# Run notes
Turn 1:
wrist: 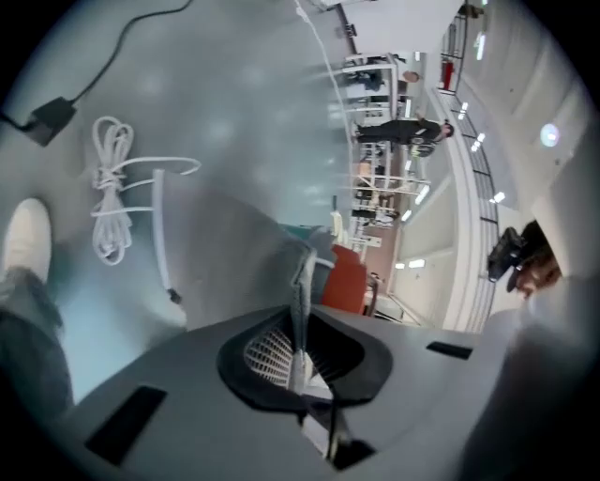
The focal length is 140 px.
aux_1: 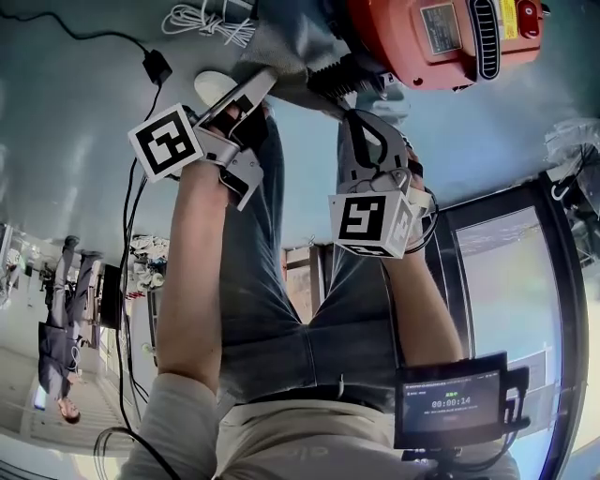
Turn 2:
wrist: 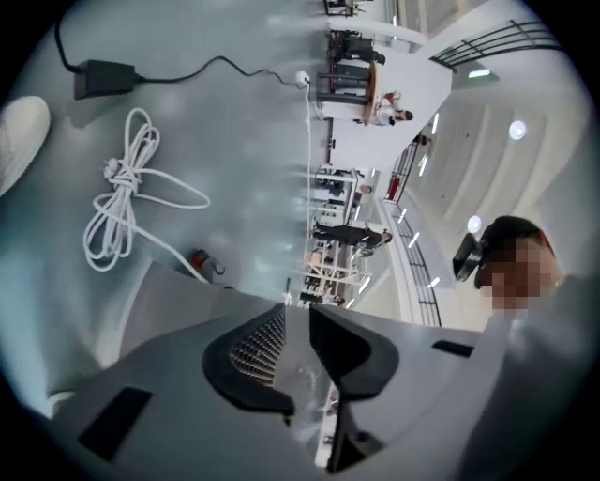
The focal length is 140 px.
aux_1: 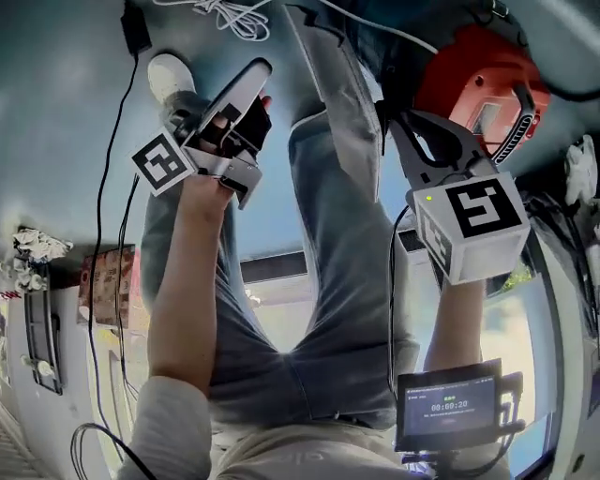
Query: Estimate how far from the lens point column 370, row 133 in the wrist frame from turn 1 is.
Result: 1.83 m
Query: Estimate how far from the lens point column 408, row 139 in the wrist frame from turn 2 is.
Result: 2.98 m
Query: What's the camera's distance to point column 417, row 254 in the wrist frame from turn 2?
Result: 3.93 m
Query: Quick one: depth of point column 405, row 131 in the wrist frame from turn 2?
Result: 2.81 m
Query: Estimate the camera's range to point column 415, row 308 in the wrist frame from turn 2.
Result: 2.53 m
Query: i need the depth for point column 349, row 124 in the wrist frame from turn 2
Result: 3.15 m
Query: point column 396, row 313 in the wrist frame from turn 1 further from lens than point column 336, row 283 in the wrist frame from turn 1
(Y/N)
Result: Y
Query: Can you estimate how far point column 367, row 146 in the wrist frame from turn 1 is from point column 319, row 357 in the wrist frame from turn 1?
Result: 4.25 m
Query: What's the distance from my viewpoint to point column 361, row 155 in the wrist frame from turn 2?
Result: 3.87 m
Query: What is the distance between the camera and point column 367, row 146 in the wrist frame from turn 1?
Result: 3.06 m
